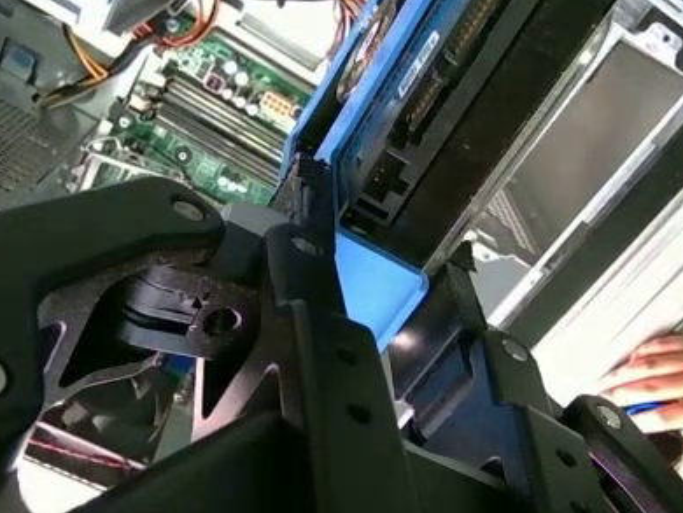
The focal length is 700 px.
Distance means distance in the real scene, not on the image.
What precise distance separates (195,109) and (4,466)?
41.1 centimetres

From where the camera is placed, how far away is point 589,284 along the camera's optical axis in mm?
333

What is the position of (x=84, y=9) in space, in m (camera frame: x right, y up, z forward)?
(-0.107, 0.103, 0.291)

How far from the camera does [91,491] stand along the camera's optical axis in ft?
1.333

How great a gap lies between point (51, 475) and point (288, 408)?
0.374 meters

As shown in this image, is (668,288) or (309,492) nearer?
(309,492)

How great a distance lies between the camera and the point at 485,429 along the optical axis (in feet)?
0.354

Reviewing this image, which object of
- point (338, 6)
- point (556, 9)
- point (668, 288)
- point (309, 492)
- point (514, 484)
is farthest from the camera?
point (668, 288)

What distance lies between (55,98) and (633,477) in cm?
42.6

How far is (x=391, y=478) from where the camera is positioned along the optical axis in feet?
0.247

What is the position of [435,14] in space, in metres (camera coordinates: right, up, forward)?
(0.019, 0.049, 0.143)

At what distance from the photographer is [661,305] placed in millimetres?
546

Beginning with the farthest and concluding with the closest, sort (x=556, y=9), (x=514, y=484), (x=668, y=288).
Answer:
(x=668, y=288), (x=556, y=9), (x=514, y=484)

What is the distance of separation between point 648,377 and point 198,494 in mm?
542

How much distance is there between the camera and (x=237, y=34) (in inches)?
17.40

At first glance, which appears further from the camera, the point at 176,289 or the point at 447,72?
the point at 447,72

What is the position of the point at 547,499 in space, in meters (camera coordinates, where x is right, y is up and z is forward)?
(0.025, -0.030, 0.085)

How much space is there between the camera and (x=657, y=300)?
1.784 ft

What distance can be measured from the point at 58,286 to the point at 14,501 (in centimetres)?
2.6

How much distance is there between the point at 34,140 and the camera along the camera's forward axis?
40.8 cm

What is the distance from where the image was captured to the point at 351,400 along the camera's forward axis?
8.4cm

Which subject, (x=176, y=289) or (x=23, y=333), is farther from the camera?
(x=176, y=289)

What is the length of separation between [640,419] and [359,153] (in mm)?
472
